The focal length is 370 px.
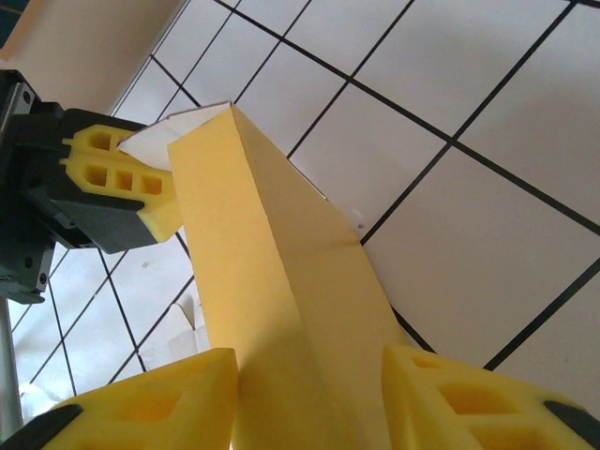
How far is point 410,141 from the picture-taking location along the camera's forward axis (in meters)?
0.242

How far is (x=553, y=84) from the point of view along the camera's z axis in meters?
0.202

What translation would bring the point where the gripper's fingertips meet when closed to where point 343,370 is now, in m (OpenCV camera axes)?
(0.009, 0.002, 0.002)

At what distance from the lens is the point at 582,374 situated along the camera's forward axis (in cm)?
16.5

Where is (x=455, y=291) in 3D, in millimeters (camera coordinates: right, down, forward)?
(86, 34, 204)

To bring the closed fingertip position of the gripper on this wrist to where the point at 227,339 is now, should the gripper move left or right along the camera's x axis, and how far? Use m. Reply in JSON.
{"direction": "left", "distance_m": 0.021}

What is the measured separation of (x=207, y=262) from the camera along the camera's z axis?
4.25 inches

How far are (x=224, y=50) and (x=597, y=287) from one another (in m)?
0.375

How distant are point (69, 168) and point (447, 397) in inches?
6.69

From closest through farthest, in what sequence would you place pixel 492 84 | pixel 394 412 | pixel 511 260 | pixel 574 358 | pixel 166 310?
pixel 394 412 < pixel 574 358 < pixel 511 260 < pixel 492 84 < pixel 166 310

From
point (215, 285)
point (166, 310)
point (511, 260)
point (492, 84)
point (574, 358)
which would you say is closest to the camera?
point (215, 285)

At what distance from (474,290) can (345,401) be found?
14.0 cm

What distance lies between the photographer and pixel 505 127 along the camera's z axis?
0.211 meters

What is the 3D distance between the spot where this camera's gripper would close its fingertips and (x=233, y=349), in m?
0.020

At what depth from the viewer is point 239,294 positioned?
10.0 cm

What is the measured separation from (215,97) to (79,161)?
0.235 meters

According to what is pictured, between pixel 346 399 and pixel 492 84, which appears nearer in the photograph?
pixel 346 399

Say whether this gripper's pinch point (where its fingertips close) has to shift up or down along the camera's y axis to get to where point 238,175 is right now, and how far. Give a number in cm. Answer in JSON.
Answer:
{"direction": "up", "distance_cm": 5.1}

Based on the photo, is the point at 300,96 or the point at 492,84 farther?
the point at 300,96

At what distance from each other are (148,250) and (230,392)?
1.033 ft

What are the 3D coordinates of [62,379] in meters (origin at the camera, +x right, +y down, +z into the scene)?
(-0.257, 0.163, 0.396)

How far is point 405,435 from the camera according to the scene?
0.074 meters

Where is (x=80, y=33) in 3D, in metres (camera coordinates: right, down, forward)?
(-0.297, -0.265, 0.496)

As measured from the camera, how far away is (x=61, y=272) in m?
0.461

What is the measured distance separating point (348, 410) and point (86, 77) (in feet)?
1.985

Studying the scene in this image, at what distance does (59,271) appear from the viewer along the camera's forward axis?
0.465m

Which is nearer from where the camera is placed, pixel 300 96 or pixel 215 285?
pixel 215 285
